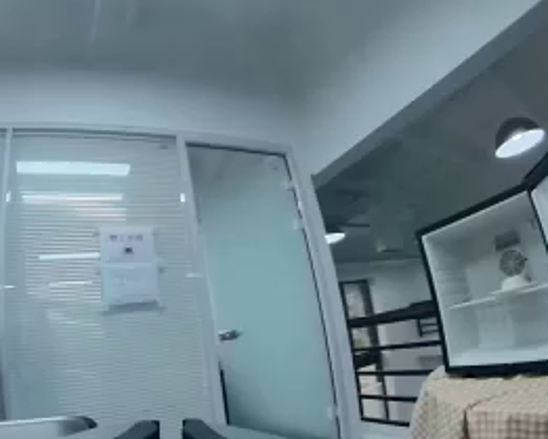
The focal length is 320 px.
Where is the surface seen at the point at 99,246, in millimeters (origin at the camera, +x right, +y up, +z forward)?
(-915, -129, 1508)

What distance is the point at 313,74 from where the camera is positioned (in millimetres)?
2731

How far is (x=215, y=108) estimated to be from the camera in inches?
94.35

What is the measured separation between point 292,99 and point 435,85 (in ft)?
4.469

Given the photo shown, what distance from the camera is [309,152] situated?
8.985ft

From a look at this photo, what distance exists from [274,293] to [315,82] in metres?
1.759

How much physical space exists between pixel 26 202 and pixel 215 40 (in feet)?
7.248

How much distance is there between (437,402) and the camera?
0.801 m

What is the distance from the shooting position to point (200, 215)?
6.687 ft

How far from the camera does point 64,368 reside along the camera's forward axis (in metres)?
1.169

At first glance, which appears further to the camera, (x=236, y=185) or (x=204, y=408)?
(x=236, y=185)

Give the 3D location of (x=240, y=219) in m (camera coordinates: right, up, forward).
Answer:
(-0.226, 0.002, 2.214)

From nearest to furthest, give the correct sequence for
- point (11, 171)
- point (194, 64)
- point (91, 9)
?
point (11, 171)
point (91, 9)
point (194, 64)

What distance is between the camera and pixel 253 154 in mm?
2503

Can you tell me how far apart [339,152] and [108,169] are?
1.638 meters

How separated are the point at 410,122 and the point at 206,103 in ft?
4.692

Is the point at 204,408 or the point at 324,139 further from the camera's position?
the point at 324,139

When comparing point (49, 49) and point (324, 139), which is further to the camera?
point (324, 139)

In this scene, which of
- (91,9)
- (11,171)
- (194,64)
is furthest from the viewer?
(194,64)

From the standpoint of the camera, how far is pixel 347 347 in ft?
7.160

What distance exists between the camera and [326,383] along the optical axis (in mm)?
2100

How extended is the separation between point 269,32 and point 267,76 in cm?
42.6

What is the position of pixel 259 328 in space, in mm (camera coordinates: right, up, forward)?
(-73, -696, 1991)
